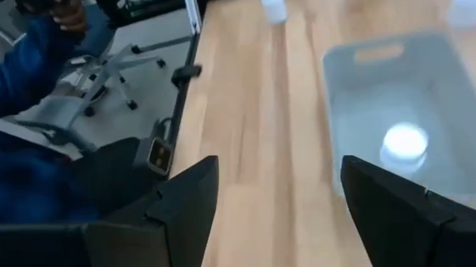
the bottle near (404, 144) approach-axis distance ahead of gripper = 5 inches
gripper lateral delta to the bottle near (404, 144) = Right: 5 inches
sideways offset of the basket near (439, 100) from fingertips = Right: 9 inches
the basket near (439, 100) ahead of fingertips along the gripper's pointing direction = 9 inches
